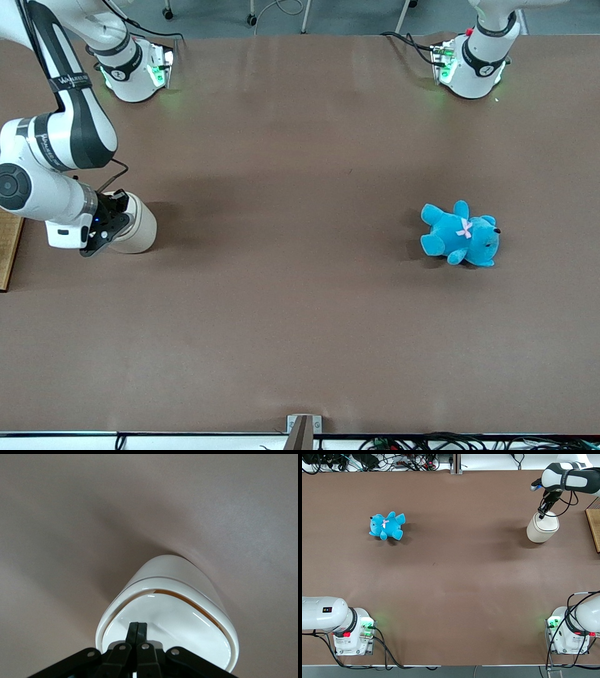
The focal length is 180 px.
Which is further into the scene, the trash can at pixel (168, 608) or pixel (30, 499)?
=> pixel (30, 499)
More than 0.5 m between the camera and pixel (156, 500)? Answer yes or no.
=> no
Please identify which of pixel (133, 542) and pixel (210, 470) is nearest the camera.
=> pixel (210, 470)
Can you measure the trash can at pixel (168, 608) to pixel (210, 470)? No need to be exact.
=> 0.19 m
